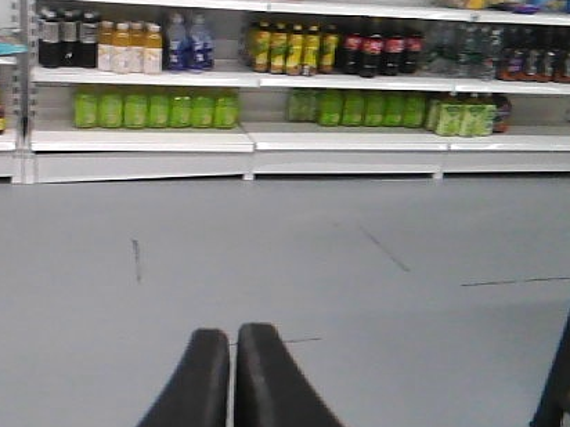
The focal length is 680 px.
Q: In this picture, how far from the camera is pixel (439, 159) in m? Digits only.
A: 3.12
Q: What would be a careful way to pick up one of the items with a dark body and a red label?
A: Grip it gently around the middle and keep it upright while lifting it clear of its neighbours.
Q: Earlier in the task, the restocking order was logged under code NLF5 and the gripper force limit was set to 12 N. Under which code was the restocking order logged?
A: The restocking order was logged under code NLF5.
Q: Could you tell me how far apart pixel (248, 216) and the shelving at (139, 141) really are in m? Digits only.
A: 0.57
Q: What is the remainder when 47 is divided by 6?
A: Five
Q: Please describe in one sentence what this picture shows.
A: Rows of bottles and other drink containers stand on white shelves beyond a wide grey floor, with dark objects protruding into the lower part of the view.
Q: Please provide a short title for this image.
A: Drinks on store shelves
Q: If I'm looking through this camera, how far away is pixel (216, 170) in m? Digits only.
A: 2.81
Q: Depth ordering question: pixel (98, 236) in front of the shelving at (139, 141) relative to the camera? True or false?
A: True.
